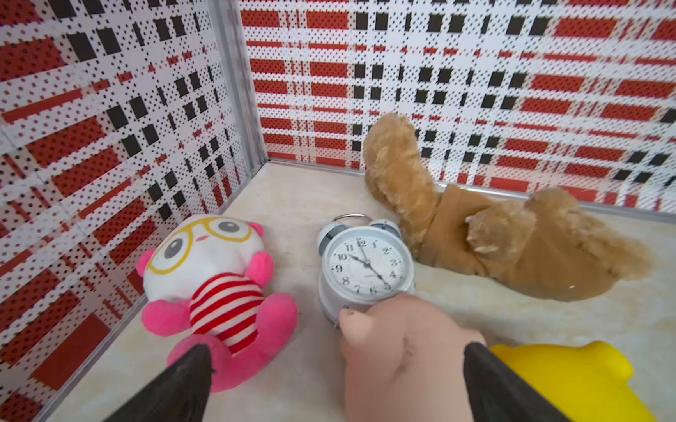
Query: Guess how far the spot at pixel x=307, y=246 is from the lens.
Result: 38.6 cm.
Query: So is the spot at pixel x=130, y=46 further from the camera than 20 cm, would you say?
Result: Yes.
Query: Need to know how much deeper the spot at pixel x=583, y=48 is than the spot at pixel x=378, y=246.
Result: 5.3 cm.
Query: farther from camera: the spot at pixel x=107, y=218 or the spot at pixel x=558, y=130?
Result: The spot at pixel x=558, y=130.
Query: Measure how far the spot at pixel x=250, y=113 and the spot at pixel x=378, y=246 are from each other.
Result: 38.9 cm.
